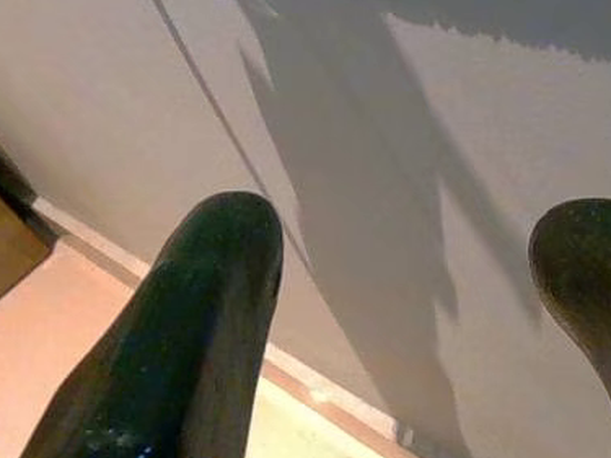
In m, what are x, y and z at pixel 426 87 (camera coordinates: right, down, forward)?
(0.041, -0.048, 0.221)

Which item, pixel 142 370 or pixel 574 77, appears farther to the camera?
pixel 574 77

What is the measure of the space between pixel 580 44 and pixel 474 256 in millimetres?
143

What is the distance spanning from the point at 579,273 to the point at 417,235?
228mm

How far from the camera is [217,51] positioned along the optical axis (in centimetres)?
30.7

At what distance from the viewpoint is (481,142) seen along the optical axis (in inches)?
8.79

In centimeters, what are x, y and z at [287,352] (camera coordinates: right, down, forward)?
(-1.9, 13.7, 75.1)

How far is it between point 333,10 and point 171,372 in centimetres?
18.4

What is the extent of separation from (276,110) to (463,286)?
0.409 feet

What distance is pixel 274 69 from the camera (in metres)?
0.284

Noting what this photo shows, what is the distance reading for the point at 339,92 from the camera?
26.2 cm

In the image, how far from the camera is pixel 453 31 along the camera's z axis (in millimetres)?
190

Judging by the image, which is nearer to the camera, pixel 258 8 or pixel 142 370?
pixel 142 370

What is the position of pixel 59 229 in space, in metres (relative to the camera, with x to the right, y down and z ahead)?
(-0.348, -0.001, 0.978)

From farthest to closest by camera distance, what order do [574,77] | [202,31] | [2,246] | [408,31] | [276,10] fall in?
[2,246] > [202,31] > [276,10] > [408,31] > [574,77]

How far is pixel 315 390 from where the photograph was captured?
768 mm

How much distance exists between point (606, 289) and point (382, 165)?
209mm

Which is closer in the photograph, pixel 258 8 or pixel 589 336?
pixel 589 336

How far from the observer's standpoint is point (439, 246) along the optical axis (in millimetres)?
306

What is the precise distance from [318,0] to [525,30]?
81 mm

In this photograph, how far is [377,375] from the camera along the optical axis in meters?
0.581

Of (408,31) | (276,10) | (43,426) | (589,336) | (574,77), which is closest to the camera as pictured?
(43,426)

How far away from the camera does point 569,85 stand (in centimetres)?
17.4
